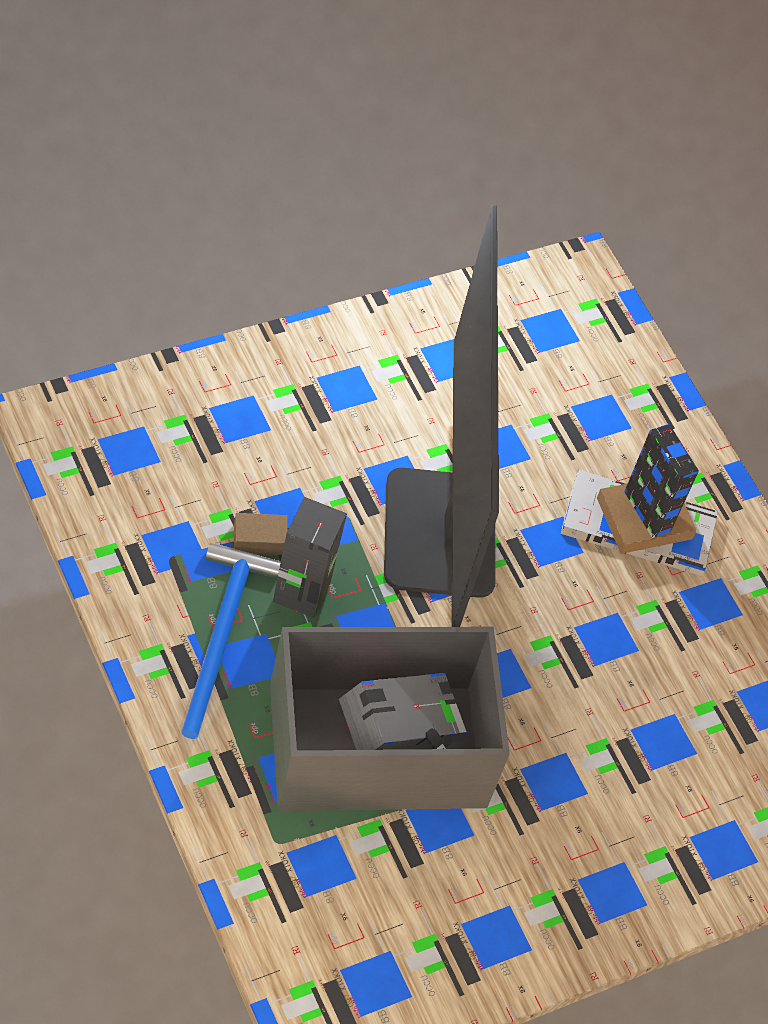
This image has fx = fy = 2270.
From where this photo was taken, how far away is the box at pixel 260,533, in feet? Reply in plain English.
The box at pixel 260,533 lies at roughly 11 feet from the camera.

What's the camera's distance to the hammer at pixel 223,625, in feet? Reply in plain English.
The depth at the hammer at pixel 223,625 is 11 feet.

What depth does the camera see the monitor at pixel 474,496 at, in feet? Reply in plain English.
From the lens, the monitor at pixel 474,496 is about 10 feet away.

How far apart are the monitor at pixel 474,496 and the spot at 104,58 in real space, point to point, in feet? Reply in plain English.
In the real scene, the monitor at pixel 474,496 and the spot at 104,58 are separated by 8 feet, point to point.

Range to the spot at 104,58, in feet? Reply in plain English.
Along the camera's viewing axis, the spot at 104,58 is 17 feet out.

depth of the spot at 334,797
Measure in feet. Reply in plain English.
The range from the camera to the spot at 334,797 is 10 feet.

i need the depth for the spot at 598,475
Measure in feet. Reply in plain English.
The spot at 598,475 lies at roughly 12 feet from the camera.

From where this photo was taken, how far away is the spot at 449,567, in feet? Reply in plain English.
Seen from the camera, the spot at 449,567 lies at a depth of 11 feet.

